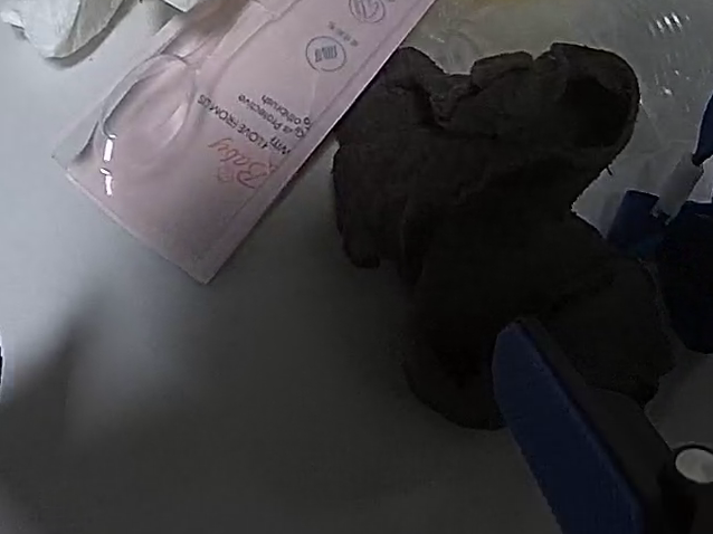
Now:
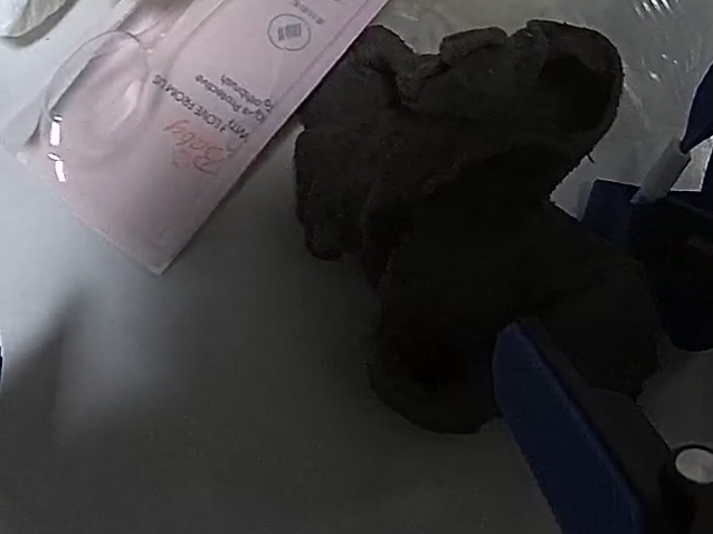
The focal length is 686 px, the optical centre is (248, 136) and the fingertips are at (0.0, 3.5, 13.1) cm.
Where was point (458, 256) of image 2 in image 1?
[487, 262]
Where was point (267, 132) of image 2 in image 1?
[307, 149]
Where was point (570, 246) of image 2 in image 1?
[583, 252]
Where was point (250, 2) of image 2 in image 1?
[288, 26]
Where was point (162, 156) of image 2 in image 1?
[207, 172]
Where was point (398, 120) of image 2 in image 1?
[432, 137]
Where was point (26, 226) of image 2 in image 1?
[71, 238]
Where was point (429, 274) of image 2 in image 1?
[461, 279]
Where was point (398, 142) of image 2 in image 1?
[432, 158]
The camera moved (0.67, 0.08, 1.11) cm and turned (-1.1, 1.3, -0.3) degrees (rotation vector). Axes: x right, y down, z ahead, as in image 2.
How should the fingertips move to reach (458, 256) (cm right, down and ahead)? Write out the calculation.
Match in image 1: (487, 262)
Lens distortion: too large to triangulate
Depth ≈ 13.7 cm
Right of the camera ≈ 4.4 cm
Down from the camera ≈ 2.5 cm
Offset = (right, down, depth) - fingertips = (4.4, 2.5, 13.7) - (0.0, 3.5, 13.1) = (4.4, -1.0, 0.6) cm
Between the fingers? maybe
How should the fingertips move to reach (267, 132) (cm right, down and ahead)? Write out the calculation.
Match in image 1: (307, 149)
Lens distortion: small
Corrected for the turn = (307, 149) rotated by (1.1, -1.3, 0.3) degrees = (291, 136)
Shift in x = 291 - 267 = 24 px
Pixels from centre = 291 - 248 = 43 px
Depth = (focal length × move right - pixels from centre × move ahead) / shift = (686 × 0.67 - 43 × 1.11) / 24 = (459.62 - 47.73) / 24 = 411.89 / 24 = 17.2 cm
Right of the camera = (x - centre x) × depth / focal length = (267 - 248) × 17.2 / 686 = 0.5 cm
Down from the camera = (y - centre y) × depth / focal length = (132 - 136) × 17.2 / 686 = -0.1 cm
Offset = (right, down, depth) - fingertips = (0.5, -0.1, 17.2) - (0.0, 3.5, 13.1) = (0.5, -3.6, 4.1) cm
Between the fingers? no
